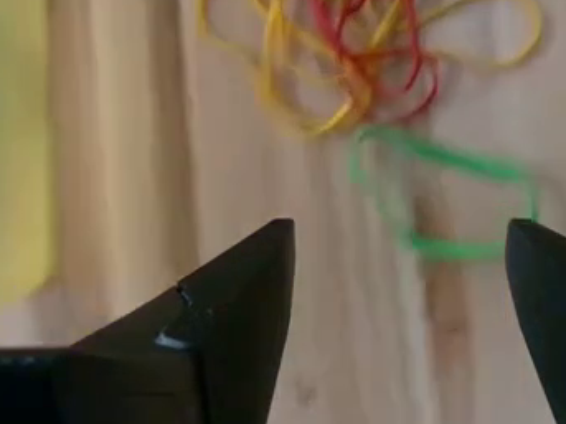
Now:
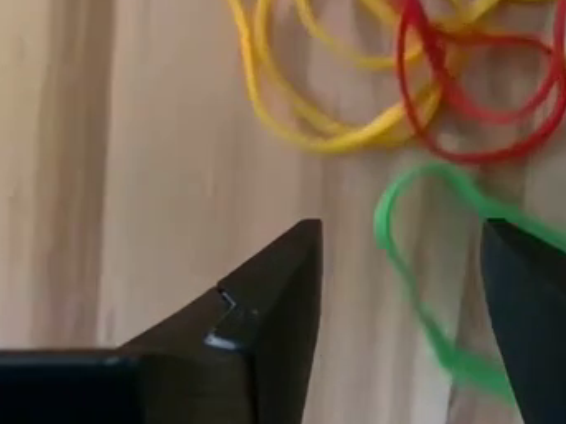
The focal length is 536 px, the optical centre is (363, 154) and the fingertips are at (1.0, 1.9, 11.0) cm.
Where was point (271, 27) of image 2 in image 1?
[274, 78]
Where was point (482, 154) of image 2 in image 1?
[403, 116]
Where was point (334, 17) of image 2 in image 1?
[305, 63]
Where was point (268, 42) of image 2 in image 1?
[273, 88]
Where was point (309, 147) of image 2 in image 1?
[306, 137]
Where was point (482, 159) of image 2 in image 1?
[402, 118]
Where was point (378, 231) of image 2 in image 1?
[354, 175]
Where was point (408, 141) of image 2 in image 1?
[358, 120]
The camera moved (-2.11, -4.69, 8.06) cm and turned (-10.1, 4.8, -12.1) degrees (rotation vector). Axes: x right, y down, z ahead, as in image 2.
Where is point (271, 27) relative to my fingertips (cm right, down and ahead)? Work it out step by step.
In image 1: (274, 78)
Lens distortion: small
With the camera's turn undone = (274, 78) rotated by (10.1, -4.8, 12.1) degrees = (252, -47)
Parallax in y = -47 - 27 = -74 px
Pixels from centre = -47 - 154 = -201 px
Depth = (focal length × move down - pixels from centre × move ahead) / parallax = (536 × (-4.69) - (-201) × 8.06) / (-74) = (-2513.84 - (-1620.06)) / (-74) = -893.78 / (-74) = 12.1 cm
Right of the camera = (x - centre x) × depth / focal length = (271 - 363) × 12.1 / 536 = -2.1 cm
Down from the camera = (y - centre y) × depth / focal length = (27 - 154) × 12.1 / 536 = -2.9 cm
From the fingertips = (right, down, depth) - fingertips = (-2.1, -2.9, 12.1) - (1.0, 1.9, 11.0) = (-3.1, -4.8, 1.1) cm
Between the fingers? no
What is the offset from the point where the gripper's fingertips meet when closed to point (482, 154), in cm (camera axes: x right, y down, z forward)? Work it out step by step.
In image 1: (403, 116)
Lens distortion: small
With the camera's turn undone = (403, 116) rotated by (10.1, -4.8, 12.1) degrees = (376, 25)
Parallax in y = 25 - 154 = -129 px
Pixels from centre = 25 - 154 = -129 px
Depth = (focal length × move down - pixels from centre × move ahead) / parallax = (536 × (-4.69) - (-129) × 8.06) / (-129) = (-2513.84 - (-1039.74)) / (-129) = -1474.1 / (-129) = 11.4 cm
Right of the camera = (x - centre x) × depth / focal length = (482 - 363) × 11.4 / 536 = 2.5 cm
Down from the camera = (y - centre y) × depth / focal length = (154 - 154) × 11.4 / 536 = 0.0 cm
From the fingertips = (right, down, depth) - fingertips = (2.5, 0.0, 11.4) - (1.0, 1.9, 11.0) = (1.5, -1.9, 0.4) cm
Between the fingers? maybe
